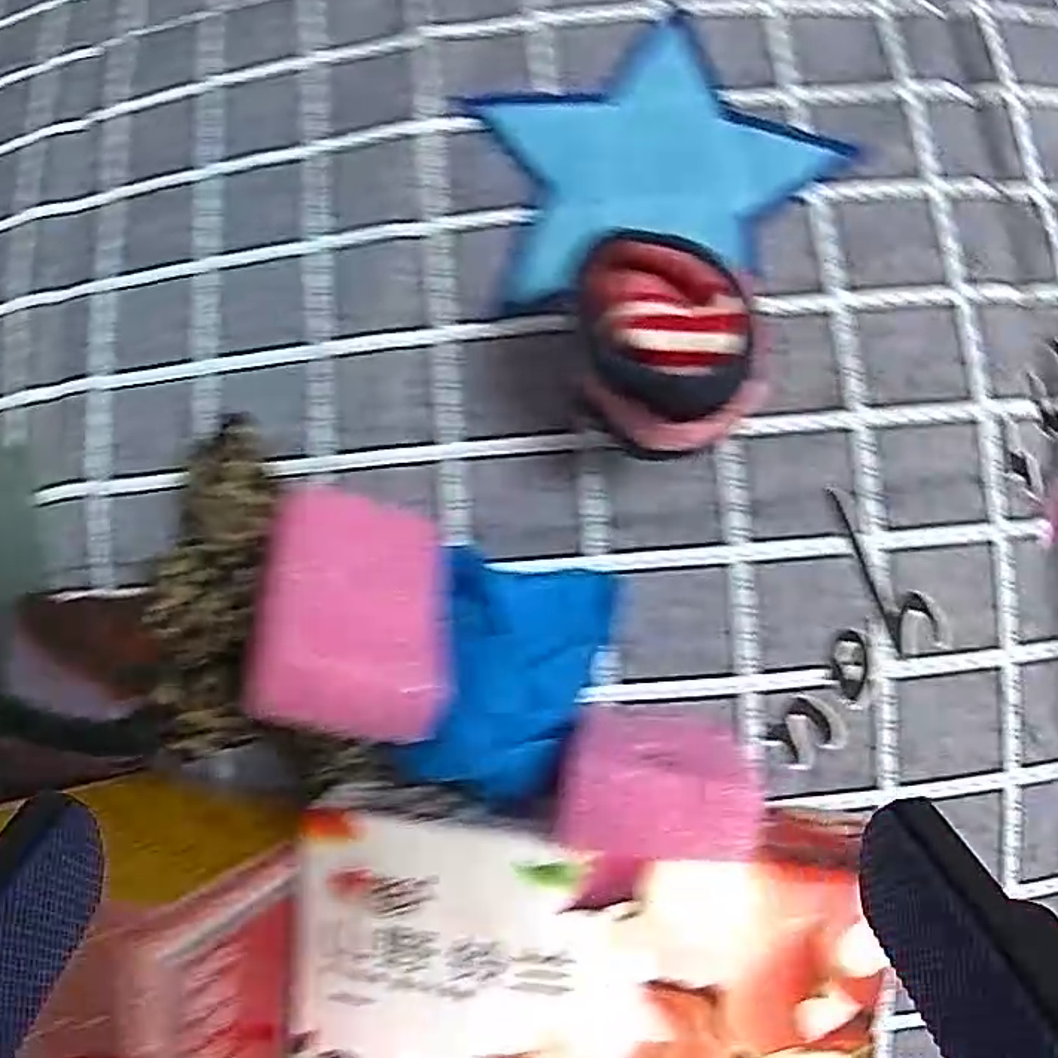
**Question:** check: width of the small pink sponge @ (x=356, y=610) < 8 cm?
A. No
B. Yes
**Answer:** B

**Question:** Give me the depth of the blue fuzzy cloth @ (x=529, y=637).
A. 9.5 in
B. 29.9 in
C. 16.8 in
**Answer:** A

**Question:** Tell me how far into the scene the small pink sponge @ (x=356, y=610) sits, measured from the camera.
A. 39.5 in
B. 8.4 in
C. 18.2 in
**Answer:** B

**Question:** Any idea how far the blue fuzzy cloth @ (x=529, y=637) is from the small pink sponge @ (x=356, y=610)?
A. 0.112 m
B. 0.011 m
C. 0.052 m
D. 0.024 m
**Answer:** C

